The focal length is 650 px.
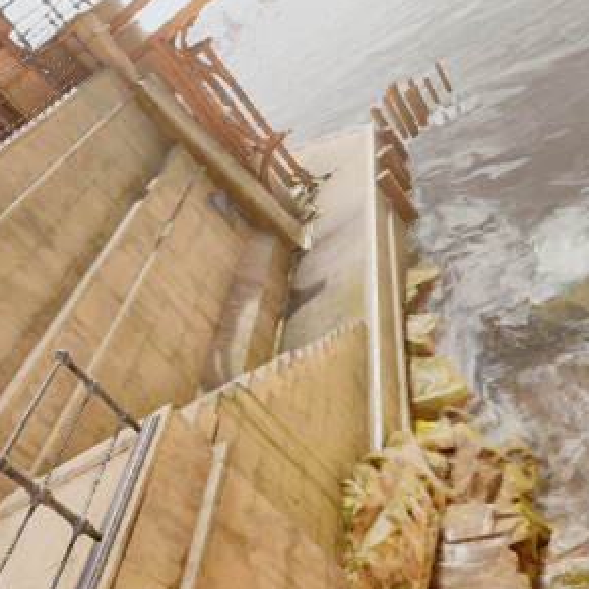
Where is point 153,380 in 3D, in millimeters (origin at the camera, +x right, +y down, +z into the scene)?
(-2184, 1388, 10270)

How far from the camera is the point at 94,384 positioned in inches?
209

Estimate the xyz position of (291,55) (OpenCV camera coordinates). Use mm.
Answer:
(-63, -22942, 65721)

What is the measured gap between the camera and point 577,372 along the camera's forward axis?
1021 centimetres

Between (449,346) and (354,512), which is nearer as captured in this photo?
(354,512)

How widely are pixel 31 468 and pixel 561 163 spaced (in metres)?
14.6

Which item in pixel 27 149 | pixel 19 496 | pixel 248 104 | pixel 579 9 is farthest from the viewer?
pixel 579 9

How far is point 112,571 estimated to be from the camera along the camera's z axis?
4.38 meters

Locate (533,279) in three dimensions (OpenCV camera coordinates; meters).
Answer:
(5.19, -0.30, 13.83)

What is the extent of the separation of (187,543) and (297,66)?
57386 mm

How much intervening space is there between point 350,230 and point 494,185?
520cm

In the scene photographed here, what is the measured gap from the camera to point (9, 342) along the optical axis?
8.63 m

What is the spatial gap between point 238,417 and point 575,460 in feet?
16.3

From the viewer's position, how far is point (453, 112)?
975 inches

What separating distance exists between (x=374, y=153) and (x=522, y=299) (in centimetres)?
759

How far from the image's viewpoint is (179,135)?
1542cm

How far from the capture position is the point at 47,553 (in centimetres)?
515

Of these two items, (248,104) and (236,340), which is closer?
(236,340)

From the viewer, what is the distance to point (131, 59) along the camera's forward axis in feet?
52.3

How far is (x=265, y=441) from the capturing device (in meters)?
6.94

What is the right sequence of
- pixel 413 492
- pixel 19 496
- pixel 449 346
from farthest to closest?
pixel 449 346
pixel 413 492
pixel 19 496

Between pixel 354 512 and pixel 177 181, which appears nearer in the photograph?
pixel 354 512

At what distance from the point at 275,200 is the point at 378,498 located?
419 inches
